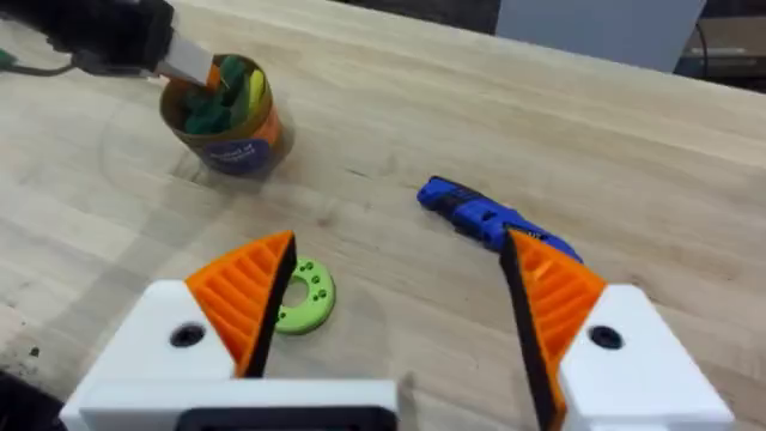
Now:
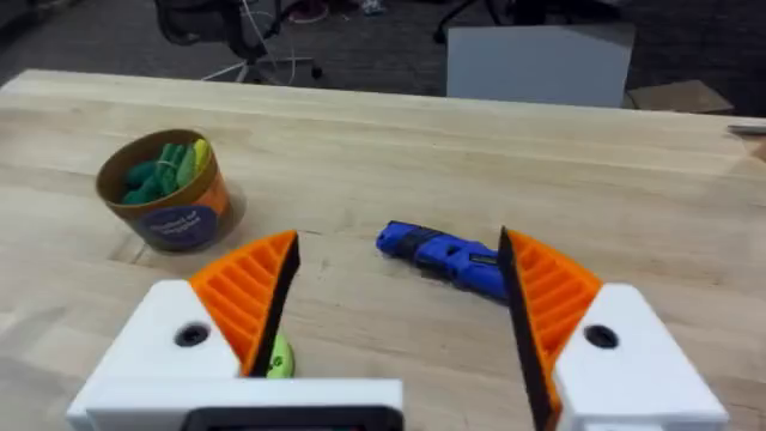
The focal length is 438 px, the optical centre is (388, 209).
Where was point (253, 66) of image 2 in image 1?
out of view
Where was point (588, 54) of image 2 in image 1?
out of view
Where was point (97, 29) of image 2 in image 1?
out of view
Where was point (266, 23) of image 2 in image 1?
out of view
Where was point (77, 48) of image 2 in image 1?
out of view
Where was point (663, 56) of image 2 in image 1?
out of view
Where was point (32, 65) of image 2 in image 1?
out of view
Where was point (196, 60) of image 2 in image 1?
out of view
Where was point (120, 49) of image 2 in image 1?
out of view
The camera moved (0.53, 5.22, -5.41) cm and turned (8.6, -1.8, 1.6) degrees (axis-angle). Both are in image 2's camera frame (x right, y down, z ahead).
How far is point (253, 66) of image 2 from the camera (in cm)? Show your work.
In image 1: out of view, so can't triangulate
Estimated depth ≈ 220.2 cm
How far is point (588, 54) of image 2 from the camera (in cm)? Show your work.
In image 1: out of view, so can't triangulate
Estimated depth ≈ 153.4 cm
